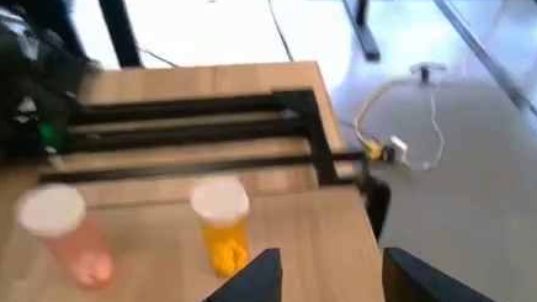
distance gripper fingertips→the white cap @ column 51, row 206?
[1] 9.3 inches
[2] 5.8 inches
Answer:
[2]
